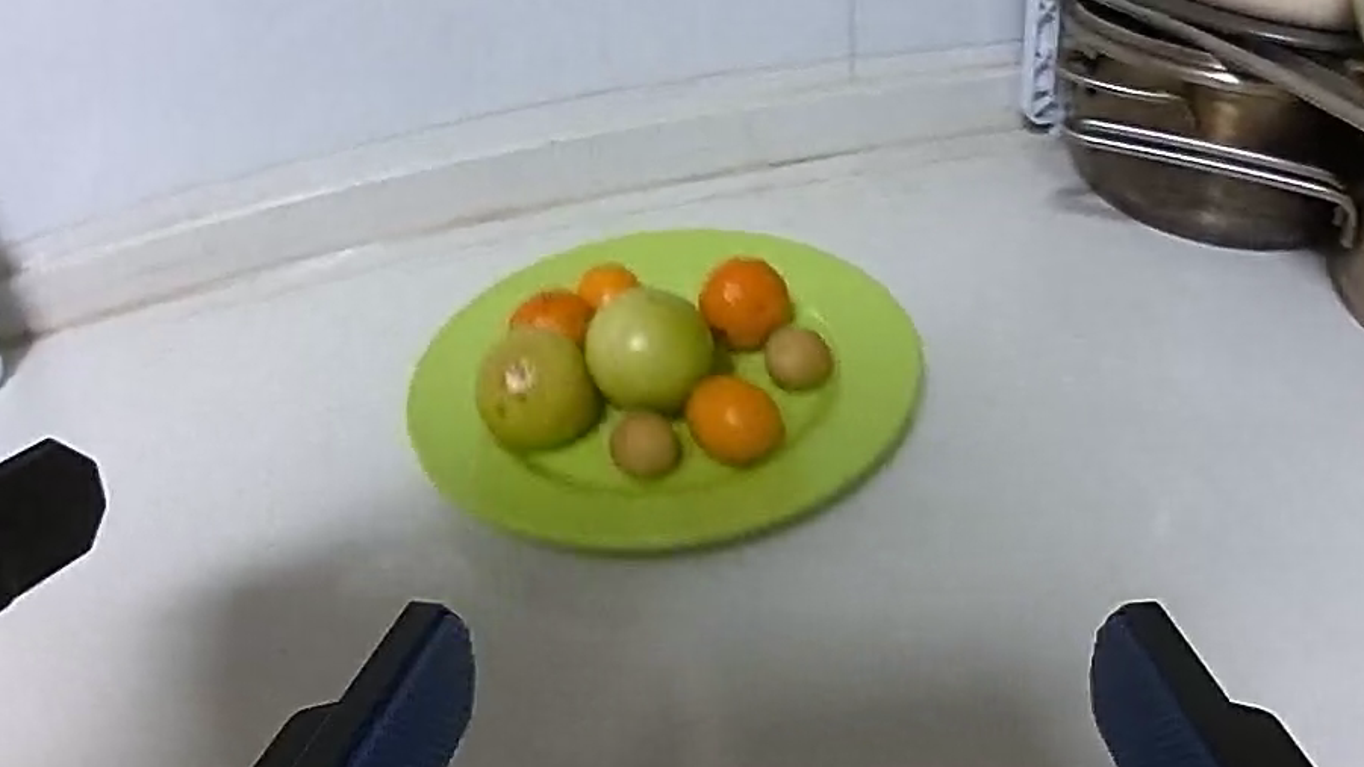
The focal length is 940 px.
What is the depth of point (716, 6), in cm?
54.2
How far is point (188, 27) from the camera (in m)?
0.438
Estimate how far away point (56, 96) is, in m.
0.423
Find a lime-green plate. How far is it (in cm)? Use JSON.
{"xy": [848, 427], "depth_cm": 36.0}
